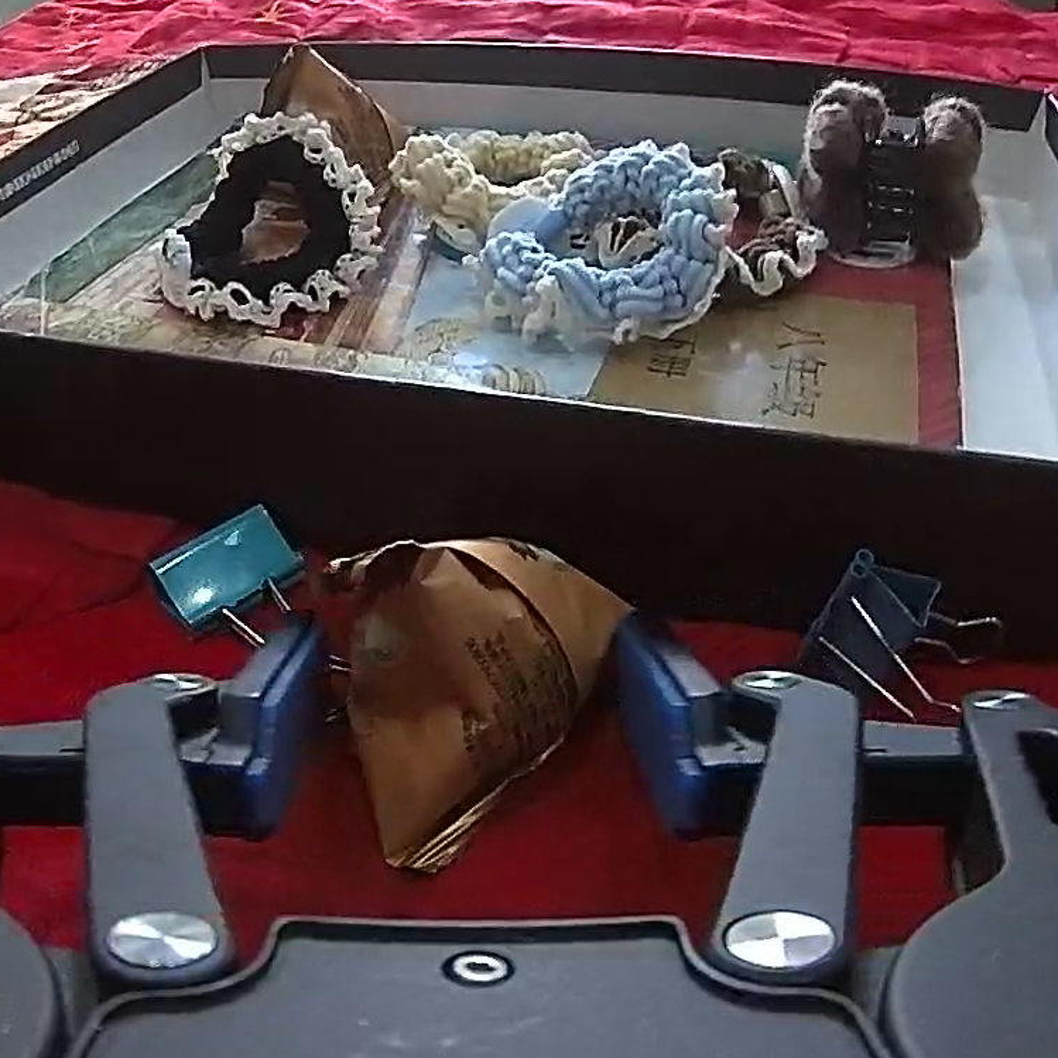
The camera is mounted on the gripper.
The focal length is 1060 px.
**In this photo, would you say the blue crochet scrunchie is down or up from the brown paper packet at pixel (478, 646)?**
up

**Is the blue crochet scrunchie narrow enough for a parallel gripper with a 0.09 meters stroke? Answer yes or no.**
Yes.

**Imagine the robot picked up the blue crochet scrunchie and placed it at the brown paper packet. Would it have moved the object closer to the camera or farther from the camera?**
closer

